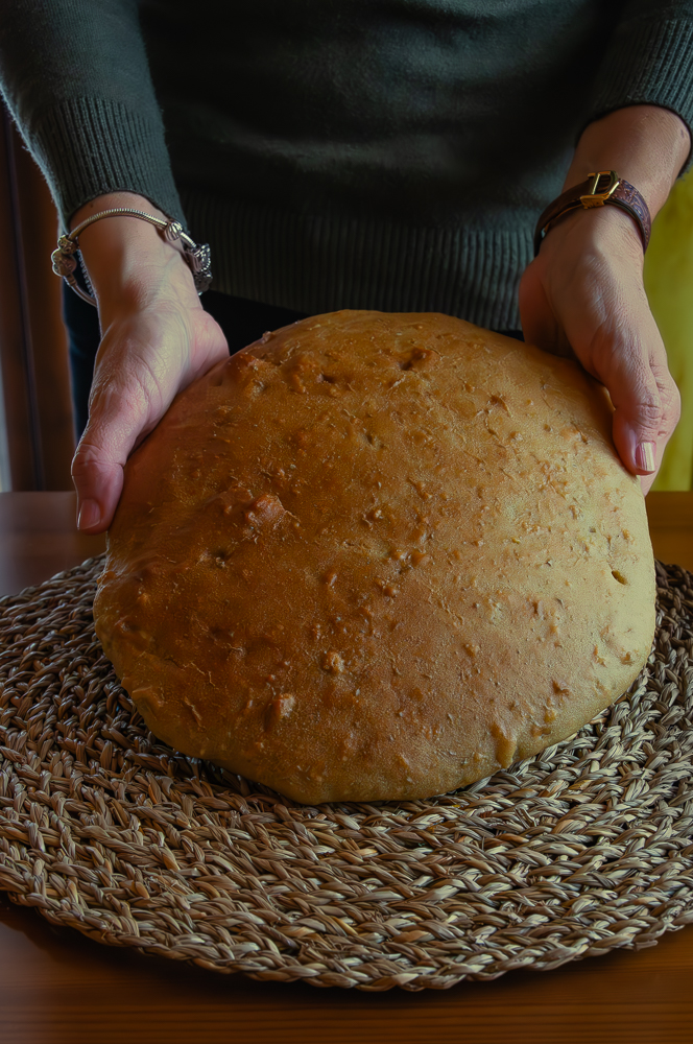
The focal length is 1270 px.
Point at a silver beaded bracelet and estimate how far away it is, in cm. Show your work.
Pixel: (161, 223)
Endpoints: (52, 253), (209, 248)
Size in pixels = sqrt((209 - 52)^2 + (253 - 248)^2) = 157 px
Actual size ≈ 8.7 cm
Depth = focal length * actual size / size in pixels = 1270 * 8.7 / 157 = 70.4 cm
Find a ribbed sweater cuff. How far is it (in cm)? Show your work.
Pixel: (102, 156)
Endpoints: (30, 132), (174, 184)
Size in pixels = sqrt((174 - 30)^2 + (184 - 132)^2) = 153 px
Actual size ≈ 8.5 cm
Depth = focal length * actual size / size in pixels = 1270 * 8.5 / 153 = 70.6 cm
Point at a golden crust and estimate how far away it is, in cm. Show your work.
Pixel: (378, 558)
Endpoints: (94, 608), (641, 512)
Size in pixels = sqrt((641 - 94)^2 + (608 - 512)^2) = 555 px
Actual size ≈ 24.4 cm
Depth = focal length * actual size / size in pixels = 1270 * 24.4 / 555 = 55.8 cm
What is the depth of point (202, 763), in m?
0.552
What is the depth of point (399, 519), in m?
0.559
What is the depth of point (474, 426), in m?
0.588
